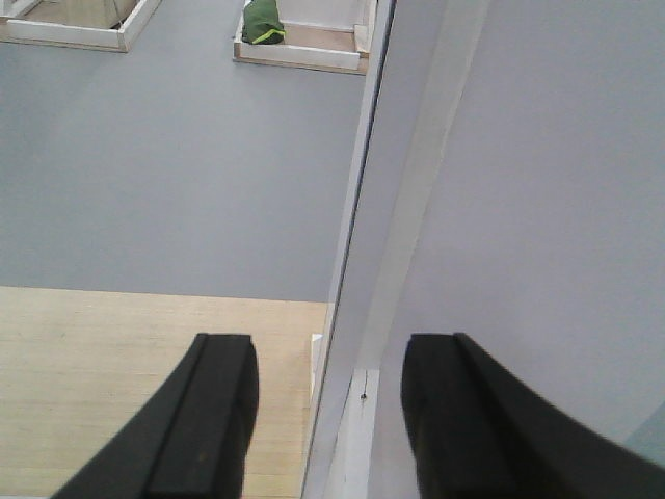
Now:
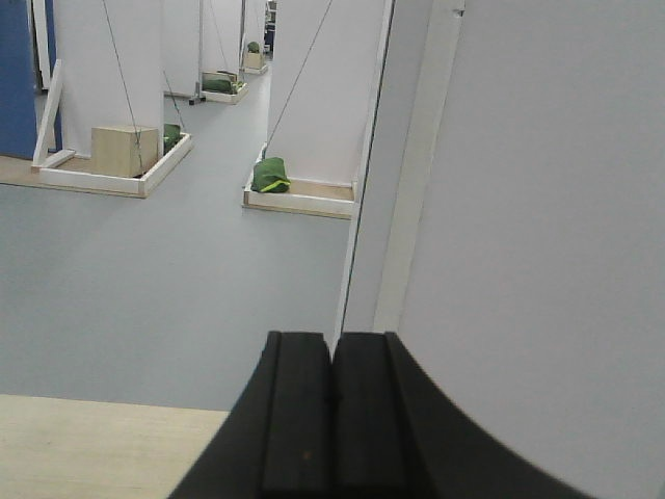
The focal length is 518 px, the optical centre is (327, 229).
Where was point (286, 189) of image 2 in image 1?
[280, 39]
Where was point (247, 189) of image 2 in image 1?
[238, 40]
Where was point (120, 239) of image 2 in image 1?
[105, 106]
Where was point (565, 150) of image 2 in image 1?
[603, 145]
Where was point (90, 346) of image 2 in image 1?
[90, 232]
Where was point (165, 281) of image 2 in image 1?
[158, 155]
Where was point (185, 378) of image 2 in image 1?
[188, 265]
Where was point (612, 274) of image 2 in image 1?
[632, 263]
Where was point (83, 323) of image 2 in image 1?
[79, 207]
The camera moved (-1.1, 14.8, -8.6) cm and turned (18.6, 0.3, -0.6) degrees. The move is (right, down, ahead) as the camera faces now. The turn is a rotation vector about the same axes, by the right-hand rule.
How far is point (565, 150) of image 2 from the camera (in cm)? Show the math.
In image 1: (603, 145)
Lens distortion: small
Corrected for the turn = (603, 145) rotated by (-18.6, -0.3, 0.6) degrees = (600, 318)
Disparity in y = 318 - 150 = 168 px
Pixels from centre = 318 - 229 = 89 px
Depth = (focal length * move down - pixels from centre * move ahead) / disparity = (518 * 14.8 - 89 * (-8.6)) / 168 = (7666.4 - (-765.4)) / 168 = 8431.8 / 168 = 50.2 cm
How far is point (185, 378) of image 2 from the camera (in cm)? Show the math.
In image 1: (188, 265)
Lens distortion: small
Corrected for the turn = (188, 265) rotated by (-18.6, -0.3, 0.6) degrees = (172, 443)
Disparity in y = 443 - 378 = 65 px
Pixels from centre = 443 - 229 = 214 px
Depth = (focal length * move down - pixels from centre * move ahead) / disparity = (518 * 14.8 - 214 * (-8.6)) / 65 = (7666.4 - (-1840.4)) / 65 = 9506.8 / 65 = 146.3 cm
